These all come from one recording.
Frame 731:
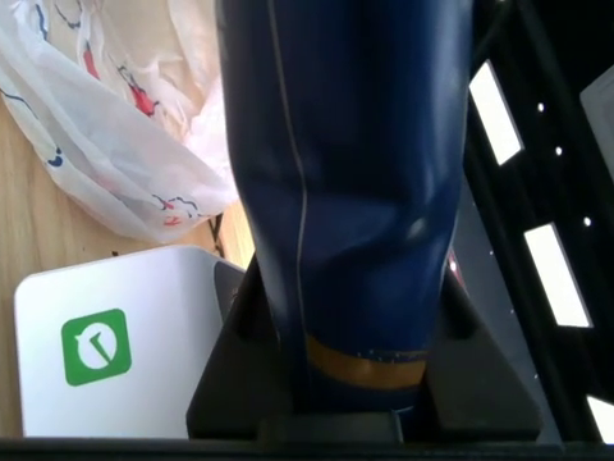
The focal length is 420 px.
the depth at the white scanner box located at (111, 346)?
11.9 centimetres
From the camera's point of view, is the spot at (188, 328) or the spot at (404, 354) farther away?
the spot at (188, 328)
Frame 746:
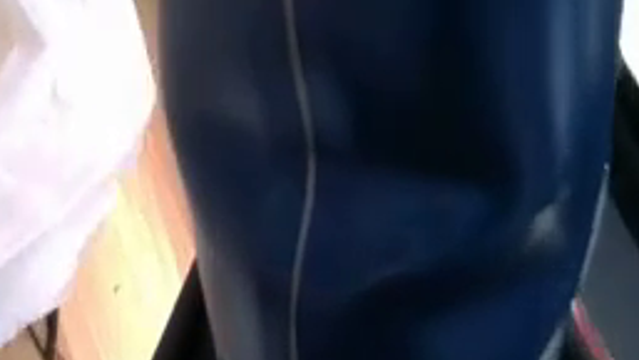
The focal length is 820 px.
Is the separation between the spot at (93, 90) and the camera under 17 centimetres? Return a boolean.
false
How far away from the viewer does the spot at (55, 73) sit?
37.6 centimetres
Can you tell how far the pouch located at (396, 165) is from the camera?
5.1 centimetres
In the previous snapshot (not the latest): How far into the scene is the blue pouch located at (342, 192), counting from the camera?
5.1 centimetres
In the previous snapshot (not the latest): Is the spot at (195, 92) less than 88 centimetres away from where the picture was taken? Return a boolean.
true
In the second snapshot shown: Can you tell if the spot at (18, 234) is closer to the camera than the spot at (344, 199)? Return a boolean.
false
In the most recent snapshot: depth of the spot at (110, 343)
52.8 centimetres
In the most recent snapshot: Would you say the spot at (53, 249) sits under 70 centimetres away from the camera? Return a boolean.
true
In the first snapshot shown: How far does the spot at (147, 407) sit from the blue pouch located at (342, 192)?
9.8 centimetres
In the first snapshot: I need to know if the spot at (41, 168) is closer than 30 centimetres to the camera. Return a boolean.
true
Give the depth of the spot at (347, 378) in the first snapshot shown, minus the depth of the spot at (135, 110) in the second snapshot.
-30.9 centimetres
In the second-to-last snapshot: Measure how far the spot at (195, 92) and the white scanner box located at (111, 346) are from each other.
29.5 centimetres
